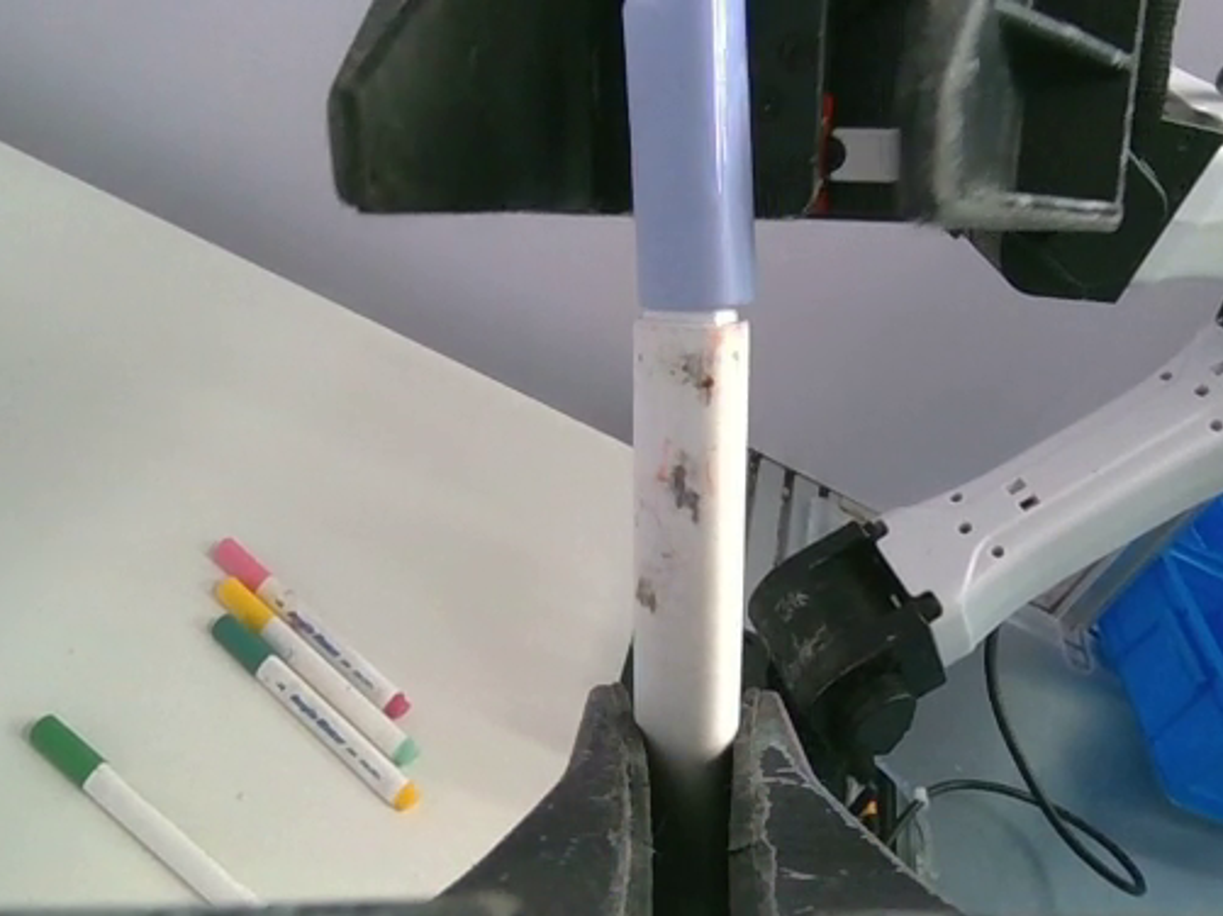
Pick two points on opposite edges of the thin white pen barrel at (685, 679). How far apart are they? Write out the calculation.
True size: about 1.1 cm
Endpoints: (634, 679), (739, 679)
Size in the image = 739 - 634 = 105 px
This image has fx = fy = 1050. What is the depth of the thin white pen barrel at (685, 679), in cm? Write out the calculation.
Distance = focal length * true size / size in the image = 1050 * 1.1 / 105 = 11.0 cm
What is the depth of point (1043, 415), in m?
0.772
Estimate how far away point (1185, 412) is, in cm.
46.1
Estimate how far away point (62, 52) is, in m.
0.638
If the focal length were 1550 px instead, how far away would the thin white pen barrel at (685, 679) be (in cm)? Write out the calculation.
Distance = focal length * true size / size in the image = 1550 * 1.1 / 105 = 16.2 cm
